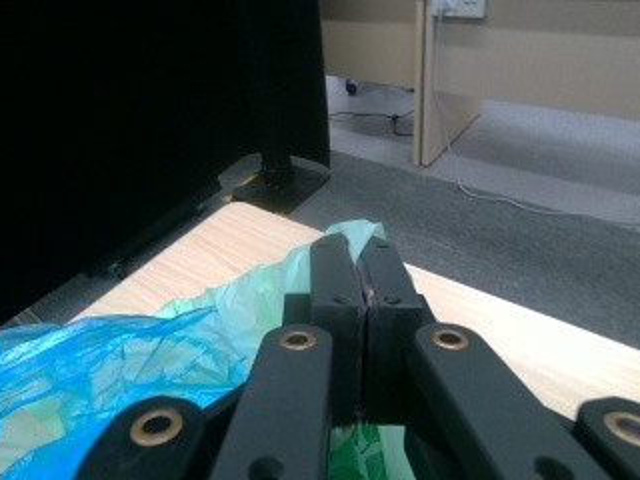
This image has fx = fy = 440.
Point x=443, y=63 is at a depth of 159 cm.
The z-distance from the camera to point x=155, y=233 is 149 cm.
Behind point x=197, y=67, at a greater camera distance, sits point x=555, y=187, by 24 cm.
